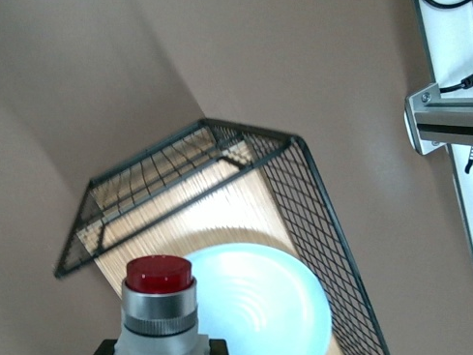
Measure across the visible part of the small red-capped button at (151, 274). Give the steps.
Actual size: about 2.3 cm
Opposite edges: (127, 274), (191, 274)
Size in pixels = 191 - 127 = 64 px
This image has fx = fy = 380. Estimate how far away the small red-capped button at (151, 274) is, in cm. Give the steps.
Depth = focal length * actual size / size in pixels = 380 * 2.3 / 64 = 13.7 cm
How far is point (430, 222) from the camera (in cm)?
52.6
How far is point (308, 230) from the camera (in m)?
0.29
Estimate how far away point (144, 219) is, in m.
0.30
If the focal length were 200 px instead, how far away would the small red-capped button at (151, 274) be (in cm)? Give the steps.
Depth = focal length * actual size / size in pixels = 200 * 2.3 / 64 = 7.2 cm
